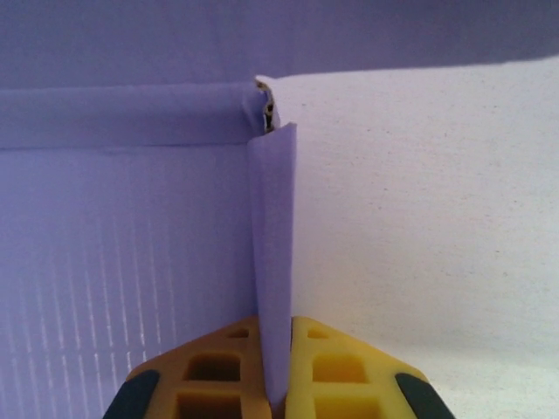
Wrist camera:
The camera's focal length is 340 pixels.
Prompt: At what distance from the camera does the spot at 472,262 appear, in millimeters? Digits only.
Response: 94

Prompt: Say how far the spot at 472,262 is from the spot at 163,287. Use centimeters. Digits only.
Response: 8.9

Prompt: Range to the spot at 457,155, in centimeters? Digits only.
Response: 9.0

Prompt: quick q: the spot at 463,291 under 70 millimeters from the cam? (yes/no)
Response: No

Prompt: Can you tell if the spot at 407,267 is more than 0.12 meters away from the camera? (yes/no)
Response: No

